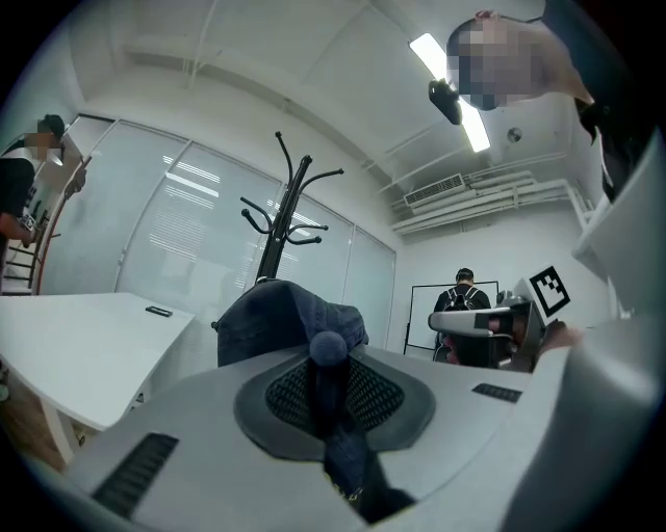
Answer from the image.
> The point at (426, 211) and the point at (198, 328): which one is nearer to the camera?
The point at (198, 328)
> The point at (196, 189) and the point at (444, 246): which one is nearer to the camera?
The point at (196, 189)
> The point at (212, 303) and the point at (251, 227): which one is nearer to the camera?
The point at (212, 303)
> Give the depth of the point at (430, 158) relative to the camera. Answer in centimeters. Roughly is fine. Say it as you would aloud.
One hundred eighty-one centimetres
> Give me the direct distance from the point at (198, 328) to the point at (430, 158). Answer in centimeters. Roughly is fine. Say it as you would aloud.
Three hundred thirty-five centimetres
